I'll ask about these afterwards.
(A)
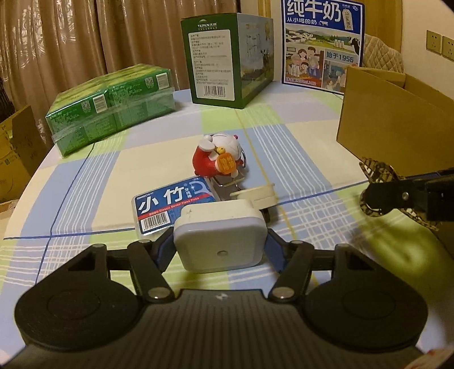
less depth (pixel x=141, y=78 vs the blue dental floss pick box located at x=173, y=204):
the blue dental floss pick box located at x=173, y=204
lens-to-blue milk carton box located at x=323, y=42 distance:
42.5 cm
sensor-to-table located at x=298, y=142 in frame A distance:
31.7 cm
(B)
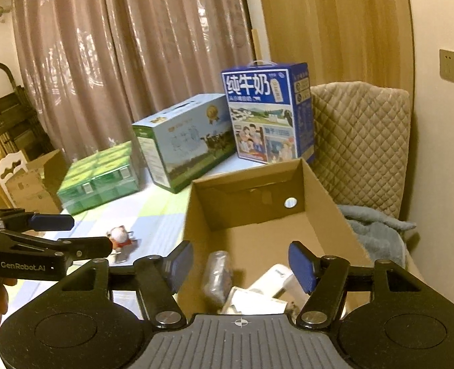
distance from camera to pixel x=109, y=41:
133.0 cm
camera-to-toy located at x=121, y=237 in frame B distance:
50.2 cm
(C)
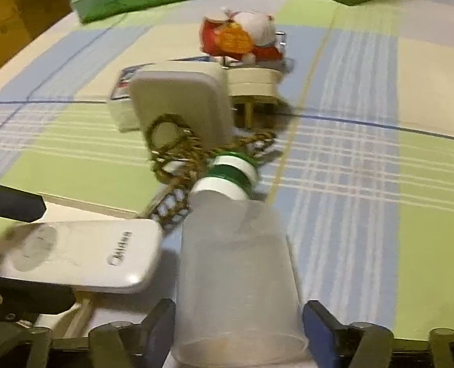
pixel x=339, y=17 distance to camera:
41.0 cm
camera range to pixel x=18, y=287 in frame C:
14.2 cm
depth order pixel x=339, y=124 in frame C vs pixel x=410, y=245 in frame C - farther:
pixel x=339, y=124 in frame C
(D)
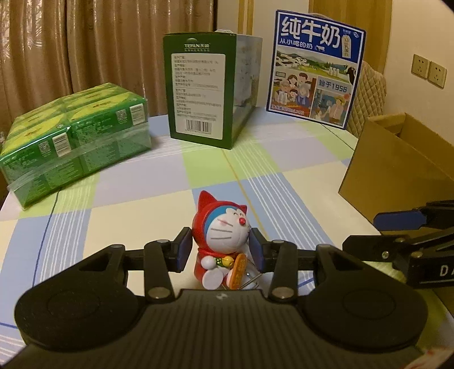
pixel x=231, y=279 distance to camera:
13.3 cm
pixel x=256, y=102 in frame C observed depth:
25.7 cm
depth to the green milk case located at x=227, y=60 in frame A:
36.3 cm
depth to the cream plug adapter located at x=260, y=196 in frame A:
18.5 cm
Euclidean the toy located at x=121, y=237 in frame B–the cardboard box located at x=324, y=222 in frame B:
41.4 cm
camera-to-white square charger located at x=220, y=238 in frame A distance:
13.1 cm
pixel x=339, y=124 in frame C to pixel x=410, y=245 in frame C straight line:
11.1 cm
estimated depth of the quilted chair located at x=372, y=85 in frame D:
58.6 cm
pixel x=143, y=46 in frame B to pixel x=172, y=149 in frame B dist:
113.2 cm
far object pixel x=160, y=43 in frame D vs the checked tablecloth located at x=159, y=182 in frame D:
pixel x=160, y=43 in frame D
